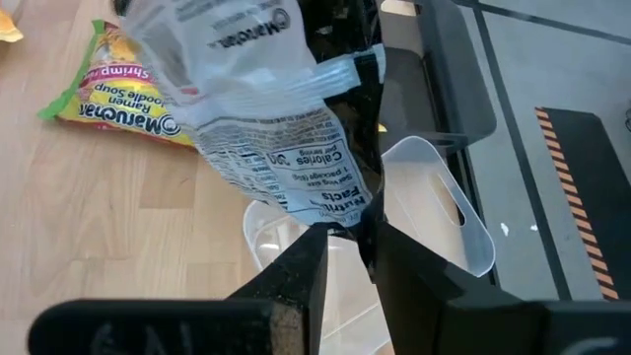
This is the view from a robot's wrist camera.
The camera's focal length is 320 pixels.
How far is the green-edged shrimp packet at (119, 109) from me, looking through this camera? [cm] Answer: 28.7 cm
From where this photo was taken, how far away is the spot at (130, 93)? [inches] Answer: 11.5 in
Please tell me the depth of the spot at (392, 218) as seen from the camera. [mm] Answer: 356 mm
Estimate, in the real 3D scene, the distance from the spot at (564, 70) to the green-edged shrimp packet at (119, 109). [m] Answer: 2.534 m
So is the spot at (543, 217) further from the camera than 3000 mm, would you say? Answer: no
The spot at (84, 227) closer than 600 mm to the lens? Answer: yes
